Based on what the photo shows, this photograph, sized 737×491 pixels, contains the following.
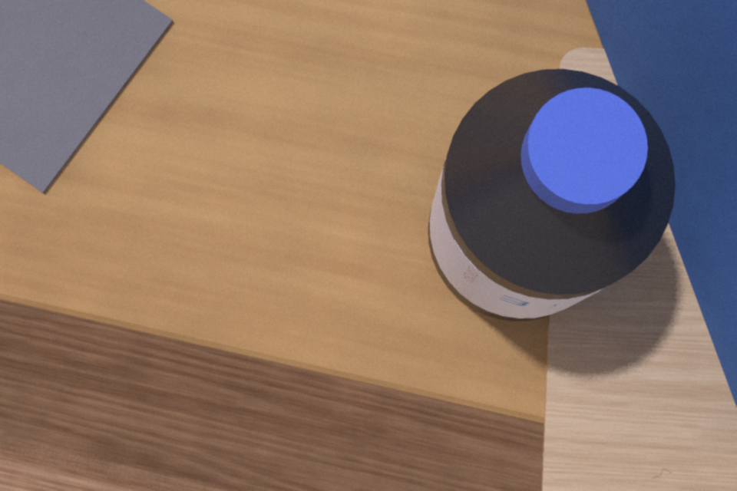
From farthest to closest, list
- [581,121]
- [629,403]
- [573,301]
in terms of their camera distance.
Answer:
[629,403], [573,301], [581,121]

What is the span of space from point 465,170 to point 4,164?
195mm

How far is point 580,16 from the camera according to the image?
16.79 inches

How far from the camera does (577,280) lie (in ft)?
1.013

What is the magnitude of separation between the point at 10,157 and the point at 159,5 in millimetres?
81

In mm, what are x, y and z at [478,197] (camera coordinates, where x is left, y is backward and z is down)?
(-31, -307, -13)

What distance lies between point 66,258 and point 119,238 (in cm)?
2.1

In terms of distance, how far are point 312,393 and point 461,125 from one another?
3.256 feet

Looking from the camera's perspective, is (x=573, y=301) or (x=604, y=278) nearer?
(x=604, y=278)

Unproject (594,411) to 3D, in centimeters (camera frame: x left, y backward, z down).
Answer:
(-8.2, -40.2, 6.1)

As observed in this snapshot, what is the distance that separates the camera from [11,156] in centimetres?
41.6

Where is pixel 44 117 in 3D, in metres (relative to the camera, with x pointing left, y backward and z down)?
(0.123, -0.418, -0.048)

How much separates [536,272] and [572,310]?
0.104m

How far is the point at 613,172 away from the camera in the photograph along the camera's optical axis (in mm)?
276

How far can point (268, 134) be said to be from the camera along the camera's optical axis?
42.0cm

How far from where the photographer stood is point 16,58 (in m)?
0.422

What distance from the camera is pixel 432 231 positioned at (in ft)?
1.254

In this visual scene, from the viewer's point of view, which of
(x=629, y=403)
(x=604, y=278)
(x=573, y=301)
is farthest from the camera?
(x=629, y=403)

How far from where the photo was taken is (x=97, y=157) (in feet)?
1.374

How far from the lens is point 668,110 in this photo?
374mm

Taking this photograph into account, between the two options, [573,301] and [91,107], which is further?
[91,107]

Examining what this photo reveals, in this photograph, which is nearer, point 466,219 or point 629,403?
point 466,219

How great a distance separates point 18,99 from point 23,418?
0.939m
